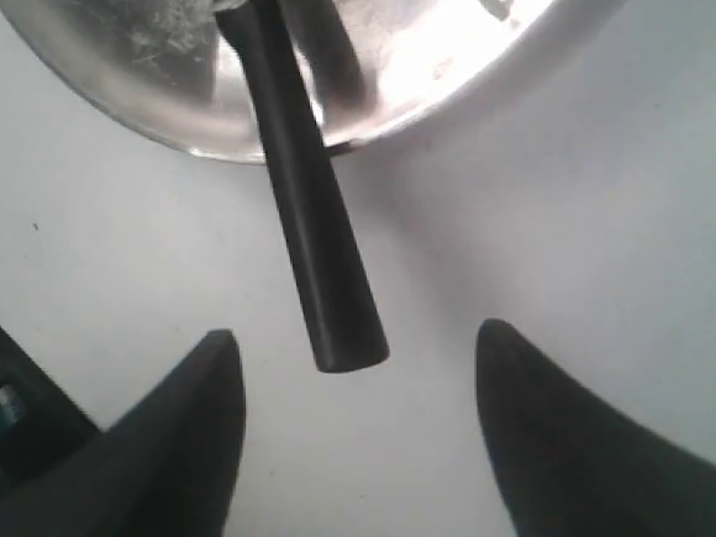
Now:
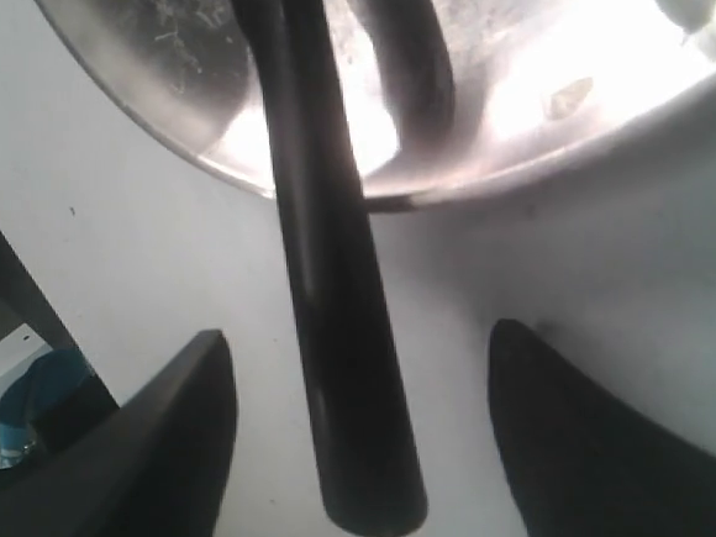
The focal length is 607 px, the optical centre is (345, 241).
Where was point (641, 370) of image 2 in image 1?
[508, 250]
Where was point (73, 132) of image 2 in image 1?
[43, 156]
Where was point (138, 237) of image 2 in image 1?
[113, 237]
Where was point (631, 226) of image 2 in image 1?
[492, 161]
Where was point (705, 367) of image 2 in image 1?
[542, 238]
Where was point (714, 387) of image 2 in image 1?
[548, 249]
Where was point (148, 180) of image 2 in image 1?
[124, 187]
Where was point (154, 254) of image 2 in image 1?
[130, 249]
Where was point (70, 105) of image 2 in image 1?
[42, 133]
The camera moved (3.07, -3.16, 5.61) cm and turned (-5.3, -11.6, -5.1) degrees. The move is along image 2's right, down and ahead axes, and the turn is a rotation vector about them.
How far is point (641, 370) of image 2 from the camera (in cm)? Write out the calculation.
In image 1: (508, 250)
Lens distortion: small
With the camera's turn undone = (508, 250) rotated by (5.3, 11.6, 5.1) degrees = (651, 214)
Parallax in y = 214 - 370 = -156 px
Pixels from centre = 214 - 241 = -27 px
Depth = (focal length × move down - pixels from centre × move ahead) / parallax = (607 × (-3.16) - (-27) × 5.61) / (-156) = (-1918.12 - (-151.47)) / (-156) = -1766.65 / (-156) = 11.3 cm
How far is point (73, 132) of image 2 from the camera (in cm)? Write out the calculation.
In image 1: (43, 156)
Lens distortion: small
With the camera's turn undone = (43, 156) rotated by (5.3, 11.6, 5.1) degrees = (190, 86)
Parallax in x = 190 - 73 = 117 px
Pixels from centre = 190 - 345 = -155 px
Depth = (focal length × move right - pixels from centre × move ahead) / parallax = (607 × 3.07 - (-155) × 5.61) / 117 = (1863.49 - (-869.55)) / 117 = 2733.04 / 117 = 23.4 cm
